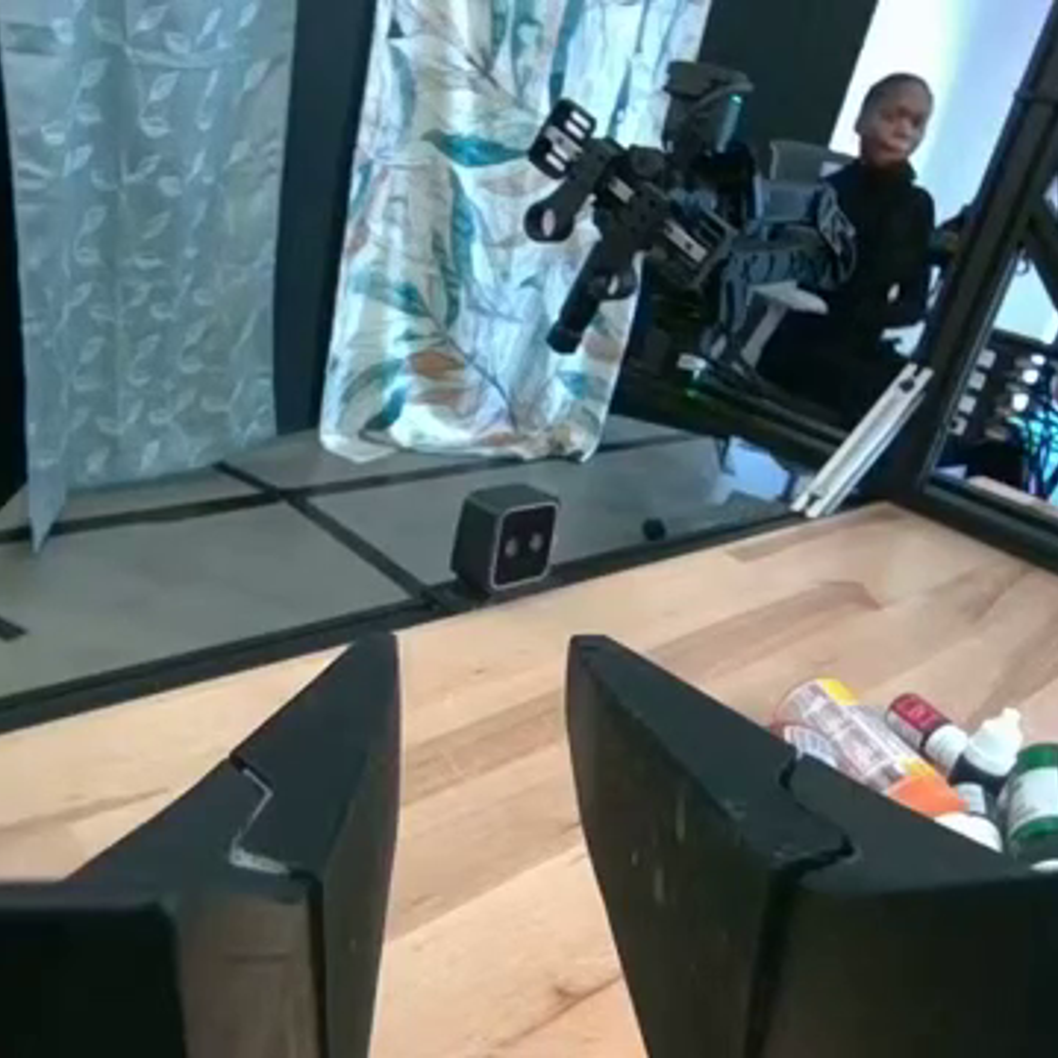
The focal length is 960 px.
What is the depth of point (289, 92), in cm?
189.4
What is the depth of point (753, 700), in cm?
44.3
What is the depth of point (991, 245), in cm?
67.8
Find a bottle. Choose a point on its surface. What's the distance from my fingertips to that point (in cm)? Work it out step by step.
Where the fingertips would meet: at (505, 690), depth ≈ 10.9 cm
Bottle: at (883, 750), depth ≈ 36.6 cm
Ahead = object depth - fingertip depth = 36.6 - 10.9 = 25.7 cm
Right of the fingertips ≈ 17.0 cm
Down from the fingertips ≈ 6.8 cm
Total distance = √(ahead² + right² + down²) = √(25.7² + 17.0² + 6.8²) = 31.6 cm
